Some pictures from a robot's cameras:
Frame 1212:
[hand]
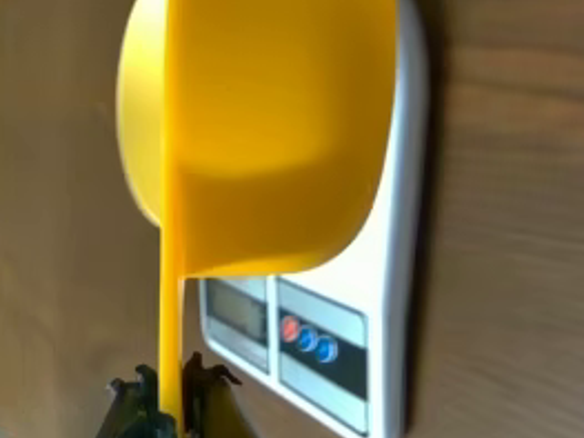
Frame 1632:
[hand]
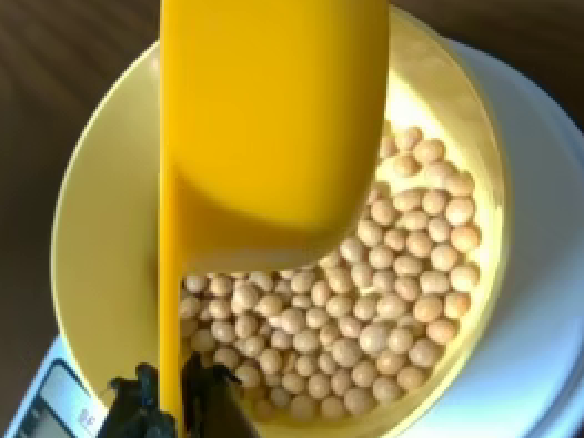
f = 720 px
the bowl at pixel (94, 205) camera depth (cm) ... 20.3
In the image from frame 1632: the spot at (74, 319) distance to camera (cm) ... 18.8
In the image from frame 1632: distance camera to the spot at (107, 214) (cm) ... 20.5
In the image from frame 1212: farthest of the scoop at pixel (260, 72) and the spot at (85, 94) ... spot at (85, 94)
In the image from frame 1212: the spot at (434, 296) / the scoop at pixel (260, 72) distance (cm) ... 22.6
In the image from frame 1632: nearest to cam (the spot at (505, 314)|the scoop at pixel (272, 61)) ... scoop at pixel (272, 61)
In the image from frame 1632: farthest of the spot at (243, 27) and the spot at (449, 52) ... spot at (449, 52)
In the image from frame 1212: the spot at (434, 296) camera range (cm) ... 30.8
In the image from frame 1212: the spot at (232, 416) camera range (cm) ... 8.1
